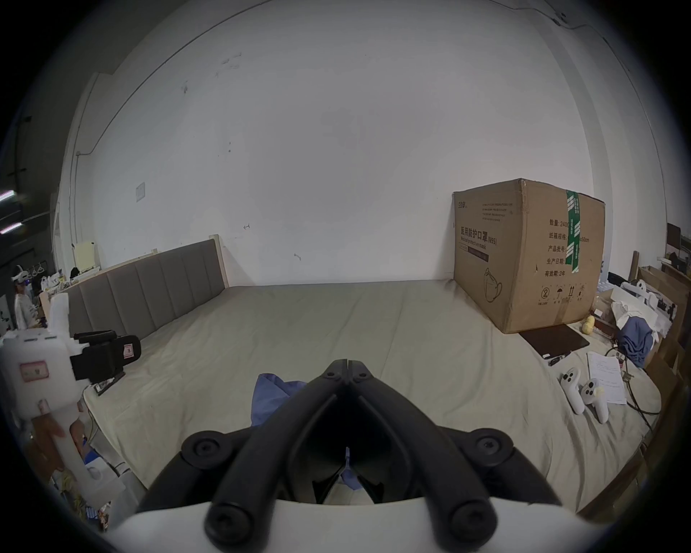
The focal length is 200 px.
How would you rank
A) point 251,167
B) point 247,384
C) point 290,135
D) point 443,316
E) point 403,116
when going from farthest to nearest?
point 251,167, point 290,135, point 403,116, point 443,316, point 247,384

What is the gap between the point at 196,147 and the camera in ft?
3.479

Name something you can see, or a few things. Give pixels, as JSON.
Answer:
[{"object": "shirt", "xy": [271, 394]}, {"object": "dark tablet", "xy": [552, 341]}]

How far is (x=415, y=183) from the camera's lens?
0.968 metres

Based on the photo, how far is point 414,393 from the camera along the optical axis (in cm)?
38.6

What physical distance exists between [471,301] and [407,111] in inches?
40.16

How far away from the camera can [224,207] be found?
3.836 ft

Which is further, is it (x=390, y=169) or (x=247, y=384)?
(x=390, y=169)

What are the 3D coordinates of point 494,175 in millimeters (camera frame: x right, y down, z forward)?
(828, -561, 849)

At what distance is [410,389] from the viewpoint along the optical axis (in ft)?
1.319

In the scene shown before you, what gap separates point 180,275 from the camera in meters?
0.889

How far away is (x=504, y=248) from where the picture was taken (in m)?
0.540

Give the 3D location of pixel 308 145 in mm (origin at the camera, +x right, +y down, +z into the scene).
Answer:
(-201, -734, 985)

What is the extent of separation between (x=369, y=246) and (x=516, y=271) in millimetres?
756

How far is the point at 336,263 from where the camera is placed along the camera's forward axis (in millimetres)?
1168

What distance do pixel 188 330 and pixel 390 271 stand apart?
3.492 feet

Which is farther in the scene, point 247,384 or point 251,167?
point 251,167

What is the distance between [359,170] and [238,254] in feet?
3.043
